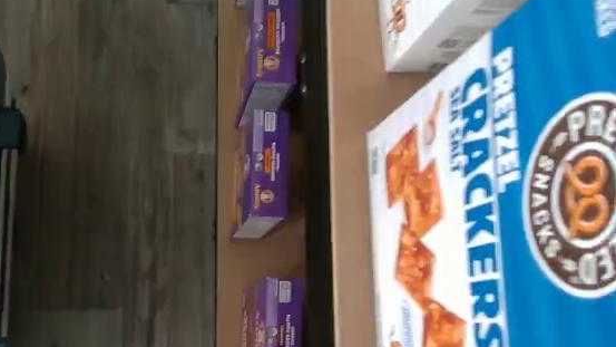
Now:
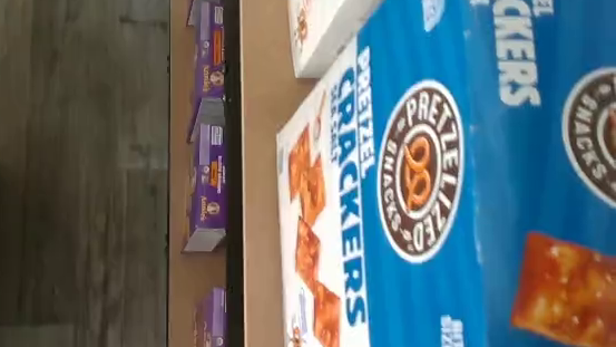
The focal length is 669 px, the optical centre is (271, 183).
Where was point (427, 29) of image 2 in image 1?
[601, 34]
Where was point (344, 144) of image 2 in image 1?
[472, 153]
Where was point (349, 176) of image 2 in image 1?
[479, 190]
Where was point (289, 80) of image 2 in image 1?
[378, 74]
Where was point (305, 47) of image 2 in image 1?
[402, 39]
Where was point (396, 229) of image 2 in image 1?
[552, 256]
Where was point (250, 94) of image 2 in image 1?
[338, 89]
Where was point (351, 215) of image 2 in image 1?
[483, 233]
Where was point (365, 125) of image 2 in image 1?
[505, 135]
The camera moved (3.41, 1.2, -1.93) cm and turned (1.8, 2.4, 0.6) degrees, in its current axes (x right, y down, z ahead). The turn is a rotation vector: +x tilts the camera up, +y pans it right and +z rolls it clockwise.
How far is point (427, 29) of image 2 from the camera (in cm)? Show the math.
In image 1: (601, 34)
Lens distortion: small
With the camera's turn undone = (601, 34) rotated by (-1.8, -2.4, -0.6) degrees = (563, 55)
Disparity in x = 563 − 427 = 136 px
Pixels from centre = 563 − 271 = 292 px
Depth = (focal length × move right − pixels from centre × move ahead) ÷ disparity = (669 × 3.41 − 292 × (-1.93)) ÷ 136 = (2281.29 − (-563.56)) ÷ 136 = 2844.85 ÷ 136 = 20.9 cm
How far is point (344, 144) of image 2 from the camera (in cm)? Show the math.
In image 1: (472, 153)
Lens distortion: small
With the camera's turn undone = (472, 153) rotated by (-1.8, -2.4, -0.6) degrees = (441, 172)
Disparity in x = 441 − 344 = 97 px
Pixels from centre = 441 − 271 = 170 px
Depth = (focal length × move right − pixels from centre × move ahead) ÷ disparity = (669 × 3.41 − 170 × (-1.93)) ÷ 97 = (2281.29 − (-328.1)) ÷ 97 = 2609.39 ÷ 97 = 26.9 cm
